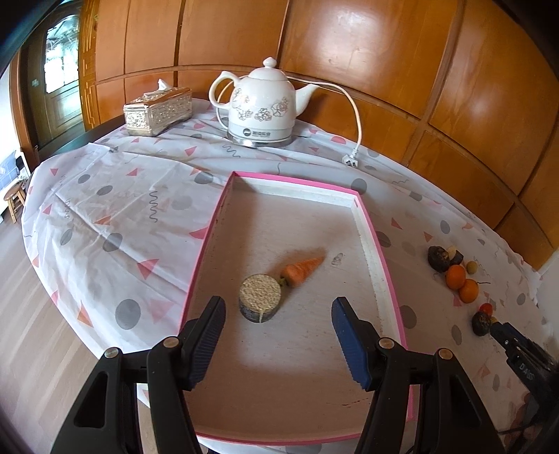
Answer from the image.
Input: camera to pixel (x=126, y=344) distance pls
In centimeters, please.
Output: 14.1 cm
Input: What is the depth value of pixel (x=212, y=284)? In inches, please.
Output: 7.6 in
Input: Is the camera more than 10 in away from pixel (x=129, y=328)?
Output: No
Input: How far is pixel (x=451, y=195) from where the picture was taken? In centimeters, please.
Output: 42.2 cm
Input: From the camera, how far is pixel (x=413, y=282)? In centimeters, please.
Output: 24.0 cm
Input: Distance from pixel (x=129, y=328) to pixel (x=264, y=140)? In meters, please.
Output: 0.396 m
